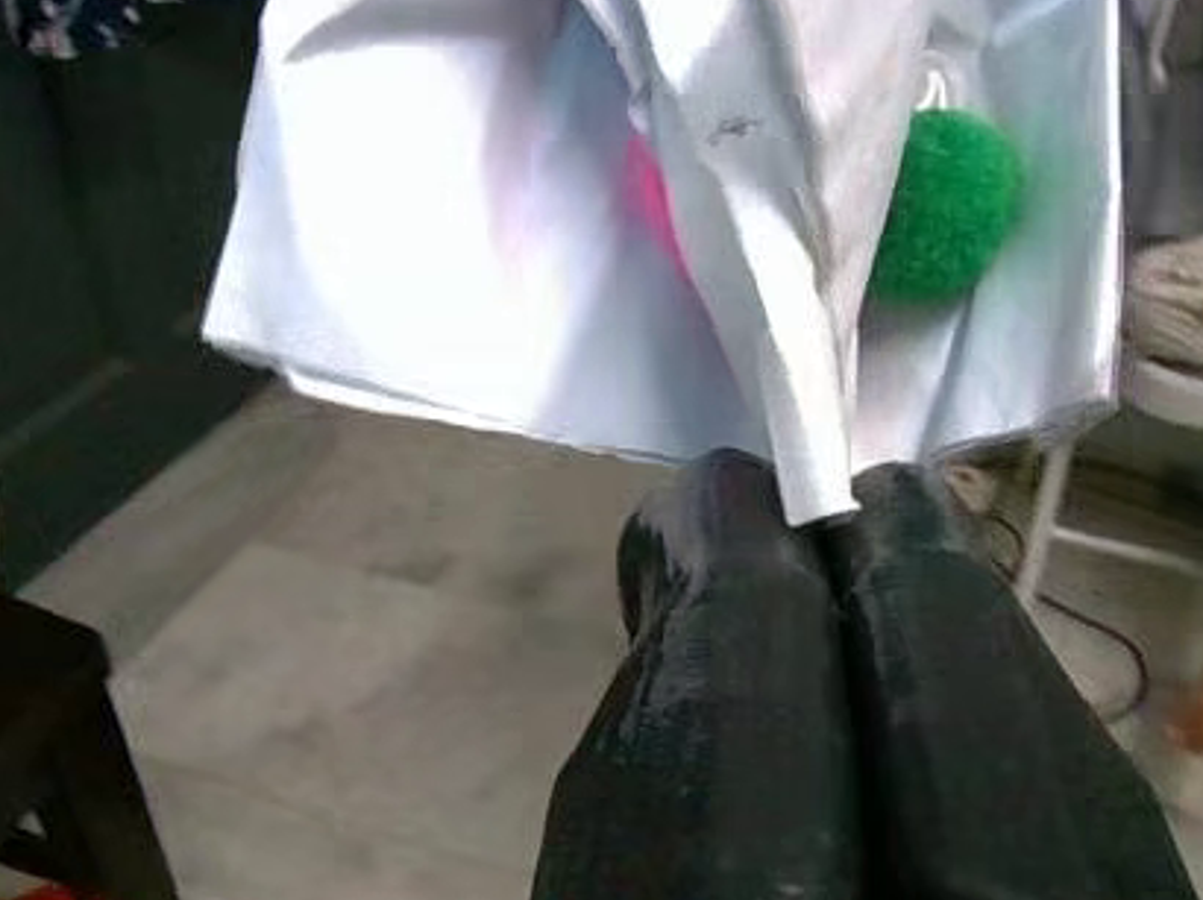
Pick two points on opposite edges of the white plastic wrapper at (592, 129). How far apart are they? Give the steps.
True size ~ 8.6 cm
Opposite edges: (250, 116), (1115, 150)
Size in pixels = sqrt((1115 - 250)**2 + (150 - 116)**2) = 866 px
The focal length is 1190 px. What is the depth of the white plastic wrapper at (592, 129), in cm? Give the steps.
Distance = focal length * true size / size in pixels = 1190 * 8.6 / 866 = 11.8 cm
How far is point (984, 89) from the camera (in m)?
0.12
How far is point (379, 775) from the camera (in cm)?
104.5
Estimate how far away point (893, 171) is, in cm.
11.0
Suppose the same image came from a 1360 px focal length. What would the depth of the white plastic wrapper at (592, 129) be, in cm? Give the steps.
Distance = focal length * true size / size in pixels = 1360 * 8.6 / 866 = 13.5 cm
